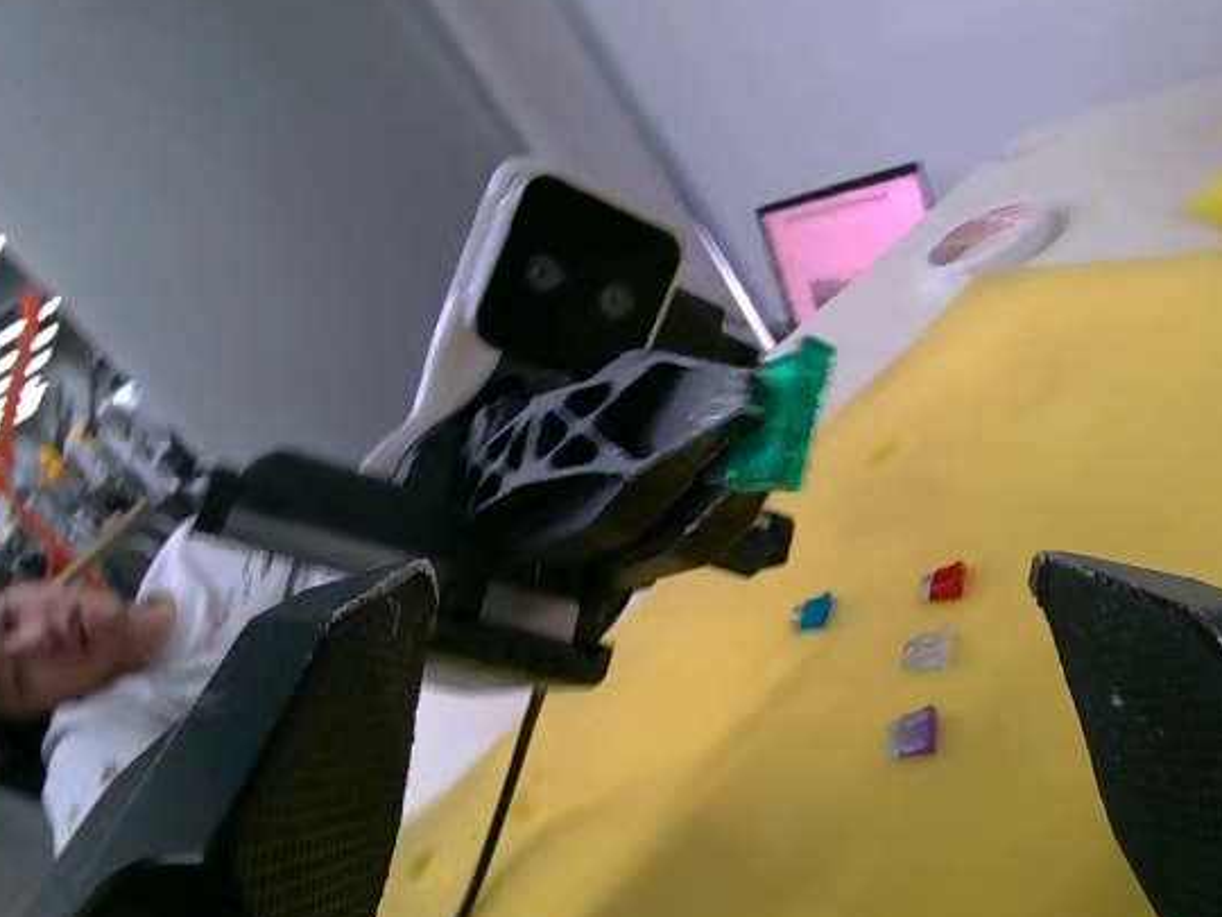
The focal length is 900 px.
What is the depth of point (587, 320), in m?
0.205
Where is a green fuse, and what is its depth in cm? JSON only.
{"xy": [770, 458], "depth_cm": 11.2}
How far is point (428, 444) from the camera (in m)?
0.179
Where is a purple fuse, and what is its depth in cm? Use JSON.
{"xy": [915, 730], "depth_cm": 30.0}
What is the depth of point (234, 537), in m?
0.143
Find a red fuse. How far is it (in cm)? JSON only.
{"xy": [944, 583], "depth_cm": 35.1}
